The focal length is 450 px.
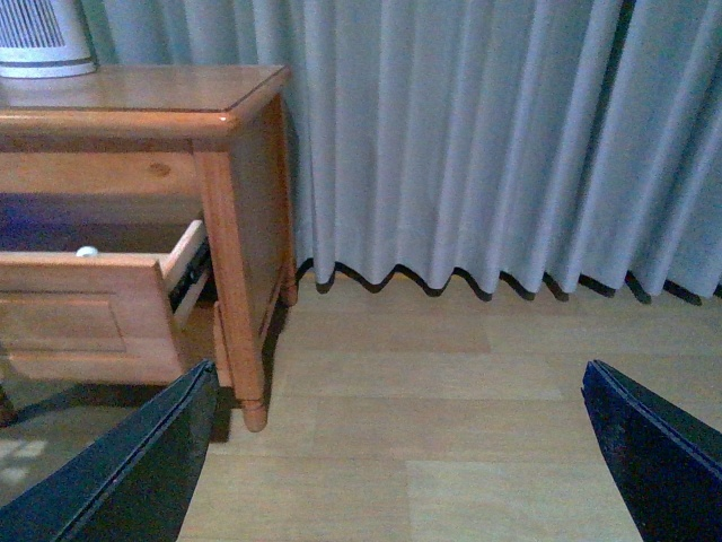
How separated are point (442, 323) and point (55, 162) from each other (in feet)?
2.53

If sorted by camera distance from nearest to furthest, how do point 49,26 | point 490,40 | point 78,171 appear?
point 78,171 < point 49,26 < point 490,40

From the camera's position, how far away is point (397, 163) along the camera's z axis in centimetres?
92.8

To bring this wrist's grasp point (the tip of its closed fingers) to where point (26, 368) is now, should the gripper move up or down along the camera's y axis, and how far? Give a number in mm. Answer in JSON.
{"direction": "down", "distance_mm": 70}

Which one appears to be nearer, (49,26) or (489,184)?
(49,26)

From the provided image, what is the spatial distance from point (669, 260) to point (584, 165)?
313mm

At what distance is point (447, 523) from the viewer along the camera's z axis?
61.3cm

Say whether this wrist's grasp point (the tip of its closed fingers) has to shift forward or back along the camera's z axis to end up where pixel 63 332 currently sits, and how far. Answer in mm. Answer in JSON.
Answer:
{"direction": "forward", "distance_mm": 325}

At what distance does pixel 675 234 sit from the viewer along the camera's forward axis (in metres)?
0.95

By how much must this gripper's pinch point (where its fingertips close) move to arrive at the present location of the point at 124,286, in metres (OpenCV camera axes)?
(-0.221, -0.014, 0.302)

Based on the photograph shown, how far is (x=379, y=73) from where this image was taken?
0.82 meters

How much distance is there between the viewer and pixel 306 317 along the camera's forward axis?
1.02 m

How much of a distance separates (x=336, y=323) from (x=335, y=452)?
34.1 cm

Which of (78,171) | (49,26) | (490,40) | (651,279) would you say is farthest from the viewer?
(651,279)

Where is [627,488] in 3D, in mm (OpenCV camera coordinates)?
(52, 41, 86)

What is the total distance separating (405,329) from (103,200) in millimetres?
643

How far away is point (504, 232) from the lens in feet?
3.33

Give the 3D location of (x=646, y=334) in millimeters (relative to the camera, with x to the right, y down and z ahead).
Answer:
(628, 128, 979)

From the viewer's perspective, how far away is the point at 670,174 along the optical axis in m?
0.91

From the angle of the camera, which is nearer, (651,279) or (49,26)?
(49,26)

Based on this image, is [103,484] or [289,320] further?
[289,320]

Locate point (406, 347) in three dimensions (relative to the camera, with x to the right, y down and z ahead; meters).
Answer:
(0.094, 0.147, 0.937)

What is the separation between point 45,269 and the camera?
39.6 cm

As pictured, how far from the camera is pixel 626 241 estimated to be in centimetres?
98.9

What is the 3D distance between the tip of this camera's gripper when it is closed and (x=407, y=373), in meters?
0.79

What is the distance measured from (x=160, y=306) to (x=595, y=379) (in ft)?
1.30

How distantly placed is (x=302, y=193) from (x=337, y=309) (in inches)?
10.93
